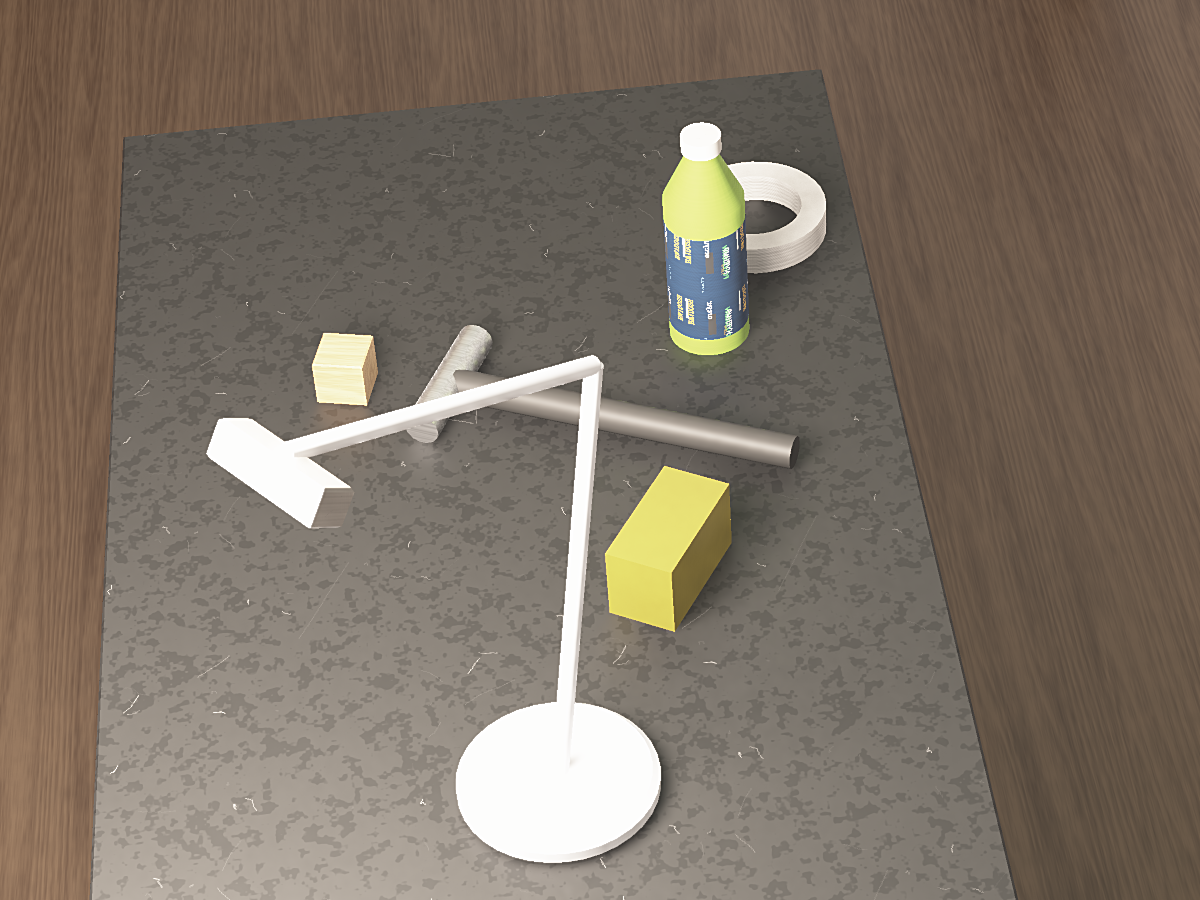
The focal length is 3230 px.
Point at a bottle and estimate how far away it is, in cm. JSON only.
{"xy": [705, 247], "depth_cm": 241.0}
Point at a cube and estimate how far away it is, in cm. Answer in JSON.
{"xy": [345, 369], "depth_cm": 243.6}
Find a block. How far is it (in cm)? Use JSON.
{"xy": [668, 548], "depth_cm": 223.9}
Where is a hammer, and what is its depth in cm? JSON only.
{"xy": [612, 411], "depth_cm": 240.1}
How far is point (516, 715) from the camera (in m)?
2.182
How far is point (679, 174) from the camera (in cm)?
239.5
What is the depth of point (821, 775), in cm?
215.0
